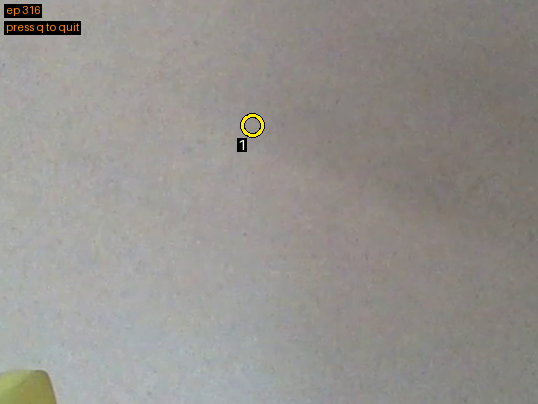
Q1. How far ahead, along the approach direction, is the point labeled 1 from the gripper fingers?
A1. 8.0cm

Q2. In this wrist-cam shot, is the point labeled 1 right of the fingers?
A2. Nope

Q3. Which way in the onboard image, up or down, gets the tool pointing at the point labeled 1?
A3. Up

